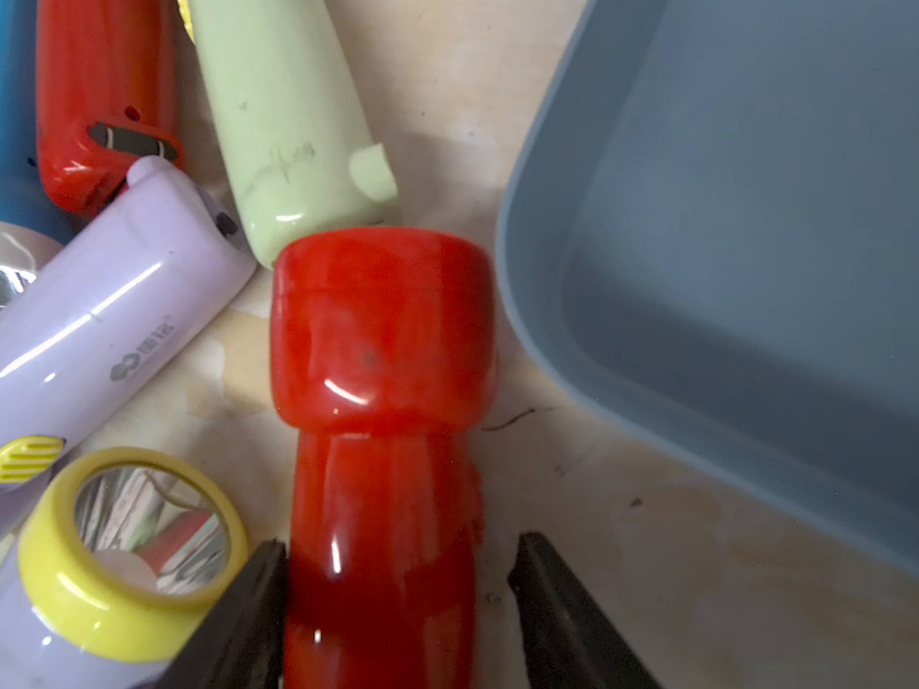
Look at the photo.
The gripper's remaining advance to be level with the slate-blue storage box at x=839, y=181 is 4 cm.
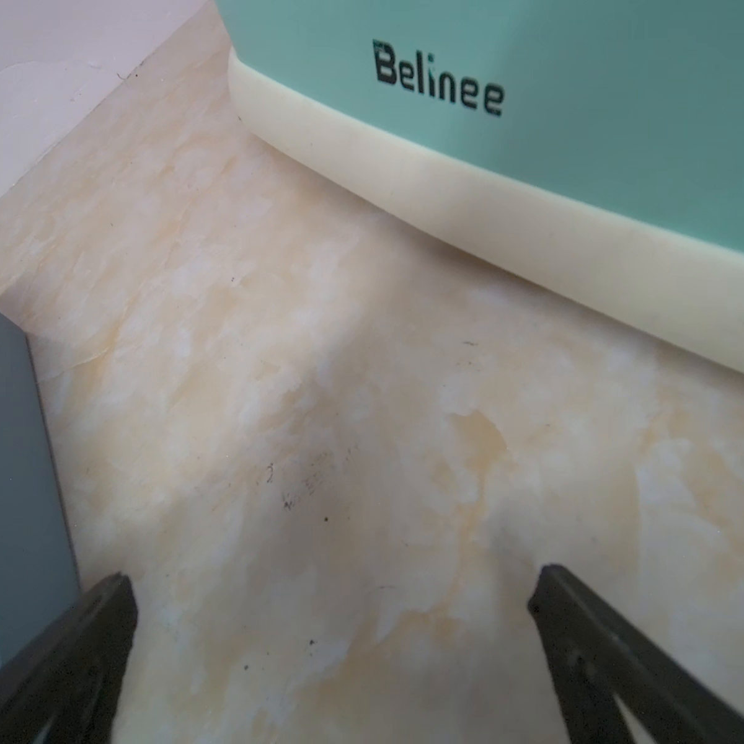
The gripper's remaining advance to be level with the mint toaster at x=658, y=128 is 4 cm.
